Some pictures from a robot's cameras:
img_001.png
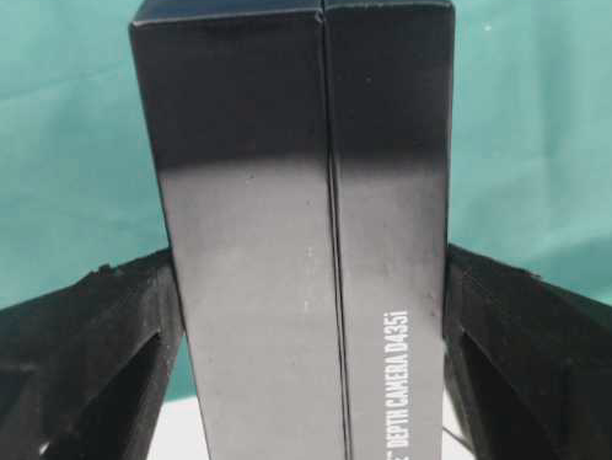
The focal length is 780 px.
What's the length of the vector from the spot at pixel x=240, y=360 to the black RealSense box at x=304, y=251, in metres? Close to 0.029 m.
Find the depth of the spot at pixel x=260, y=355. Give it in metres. 0.158 m, roughly.
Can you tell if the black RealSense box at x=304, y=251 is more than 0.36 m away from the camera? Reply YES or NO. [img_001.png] NO.
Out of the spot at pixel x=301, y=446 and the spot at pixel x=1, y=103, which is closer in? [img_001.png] The spot at pixel x=301, y=446.
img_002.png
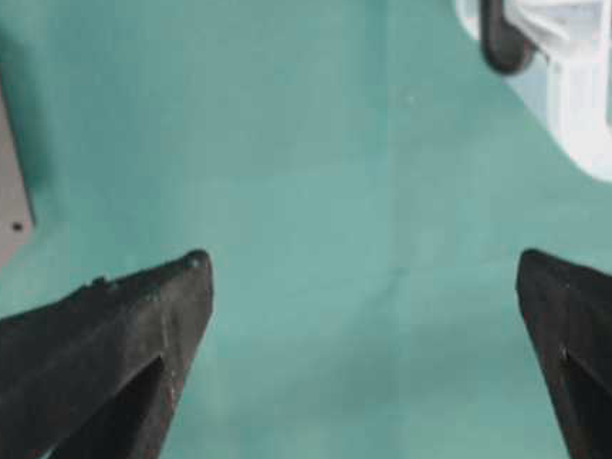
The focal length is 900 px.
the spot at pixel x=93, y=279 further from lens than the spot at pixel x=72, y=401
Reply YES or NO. YES.
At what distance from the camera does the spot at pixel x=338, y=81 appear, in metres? It's about 0.427 m away.
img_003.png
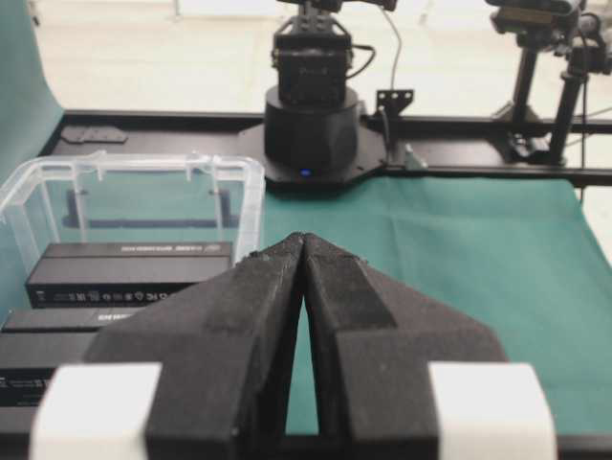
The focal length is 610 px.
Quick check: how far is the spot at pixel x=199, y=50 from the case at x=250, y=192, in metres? ~2.312 m
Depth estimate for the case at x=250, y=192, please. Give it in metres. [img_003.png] It's about 0.475 m away.
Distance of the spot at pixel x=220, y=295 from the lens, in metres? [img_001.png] Its depth is about 0.151 m.
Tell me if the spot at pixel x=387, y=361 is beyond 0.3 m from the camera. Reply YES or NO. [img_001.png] NO.
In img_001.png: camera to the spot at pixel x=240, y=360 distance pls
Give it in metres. It's roughly 0.159 m from the lens.
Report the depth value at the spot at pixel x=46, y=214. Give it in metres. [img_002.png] The depth is 0.443 m.
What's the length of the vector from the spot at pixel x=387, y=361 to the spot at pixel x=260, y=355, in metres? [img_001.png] Around 0.026 m, point to point.
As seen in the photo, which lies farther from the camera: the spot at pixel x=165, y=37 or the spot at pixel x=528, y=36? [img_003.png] The spot at pixel x=165, y=37, it's more distant.
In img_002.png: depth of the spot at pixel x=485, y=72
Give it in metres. I'd say 0.433 m.
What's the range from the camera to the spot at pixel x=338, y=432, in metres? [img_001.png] About 0.168 m from the camera.
